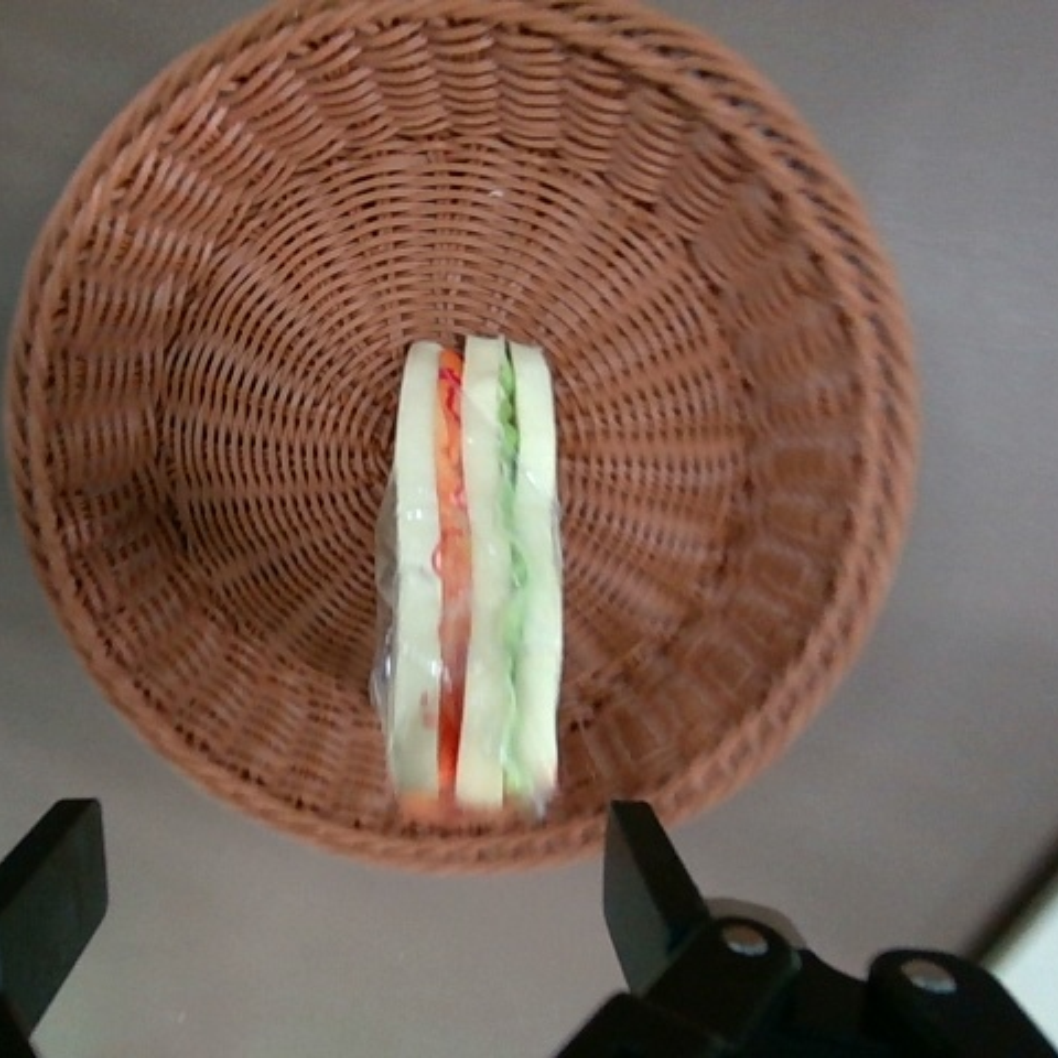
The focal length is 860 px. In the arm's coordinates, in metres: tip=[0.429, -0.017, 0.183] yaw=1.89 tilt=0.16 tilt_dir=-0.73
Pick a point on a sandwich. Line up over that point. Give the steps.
Sandwich: pixel (472, 580)
Where the gripper would land: (415, 666)
Error right in the picture ≈ 0.015 m
Error up in the picture ≈ 0.019 m
Picture right, in the arm's axes = (cos(yaw), sin(yaw)) = (cos(1.89), sin(1.89)) = (-0.314, 0.949)
Picture up, in the arm's axes = (-sin(yaw), cos(yaw)) = (-0.949, -0.314)
Move = error right · picture right + error up · picture up = 0.015 · (-0.314, 0.949) + 0.019 · (-0.949, -0.314) = (-0.023, 0.008) m
Goal = tip + move = (0.429, -0.017) + (-0.023, 0.008) = (0.406, -0.009) m
Length of the move = √((-0.023)² + 0.008²) = 0.024 m
Already lined up (within 0.02 m)? 0.024 ≥ 0.02, so no
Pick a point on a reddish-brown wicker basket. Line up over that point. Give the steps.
Reddish-brown wicker basket: pixel (223, 419)
Where the gripper would land: (415, 666)
Error right in the picture ≈ -0.084 m
Error up in the picture ≈ 0.057 m
Picture right, in the arm's axes = (cos(yaw), sin(yaw)) = (cos(1.89), sin(1.89)) = (-0.314, 0.949)
Picture up, in the arm's axes = (-sin(yaw), cos(yaw)) = (-0.949, -0.314)
Move = error right · picture right + error up · picture up = -0.084 · (-0.314, 0.949) + 0.057 · (-0.949, -0.314) = (-0.028, -0.098) m
Goal = tip + move = (0.429, -0.017) + (-0.028, -0.098) = (0.401, -0.115) m
Length of the move = √((-0.028)² + (-0.098)²) = 0.102 m
Already lined up (within 0.02 m)? 0.102 ≥ 0.02, so no
